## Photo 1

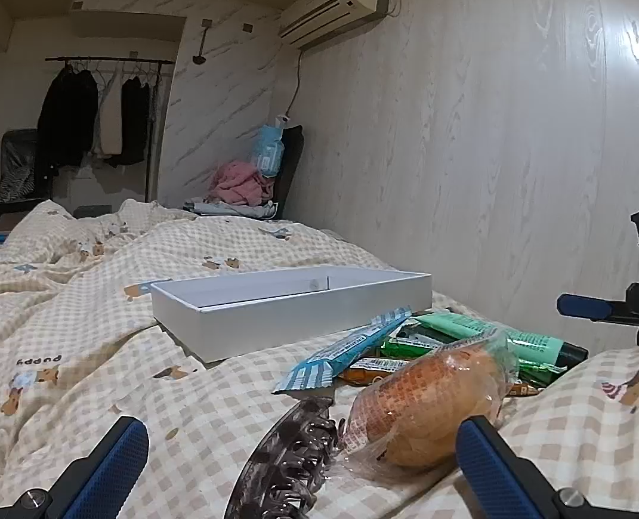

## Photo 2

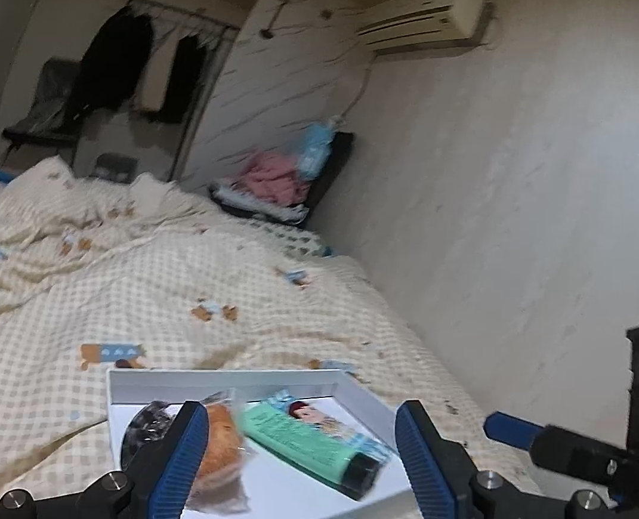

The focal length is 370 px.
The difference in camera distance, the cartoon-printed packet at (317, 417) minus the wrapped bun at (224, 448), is 129 millimetres.
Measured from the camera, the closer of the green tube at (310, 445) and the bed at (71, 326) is the green tube.
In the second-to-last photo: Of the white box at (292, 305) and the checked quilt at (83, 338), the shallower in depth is the white box.
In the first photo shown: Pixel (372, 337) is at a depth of 240 millimetres.
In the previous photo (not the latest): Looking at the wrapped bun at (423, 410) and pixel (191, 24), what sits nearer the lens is the wrapped bun at (423, 410).
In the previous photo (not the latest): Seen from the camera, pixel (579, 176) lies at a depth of 685 millimetres.
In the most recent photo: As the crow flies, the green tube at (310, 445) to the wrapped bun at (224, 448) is 91 millimetres.
